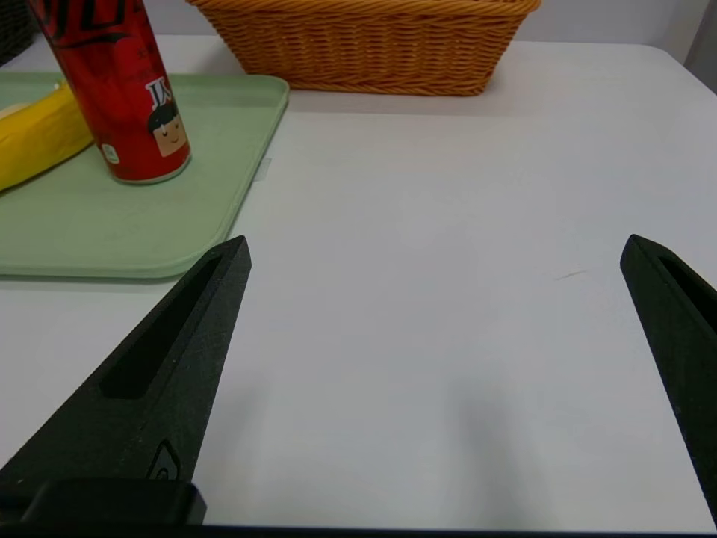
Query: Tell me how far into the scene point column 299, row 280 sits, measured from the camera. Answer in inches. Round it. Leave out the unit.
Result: 10
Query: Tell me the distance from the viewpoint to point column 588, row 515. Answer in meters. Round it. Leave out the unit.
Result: 0.17
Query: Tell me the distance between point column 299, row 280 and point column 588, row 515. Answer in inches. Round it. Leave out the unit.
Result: 7
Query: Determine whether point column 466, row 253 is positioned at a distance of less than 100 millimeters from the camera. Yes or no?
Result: No
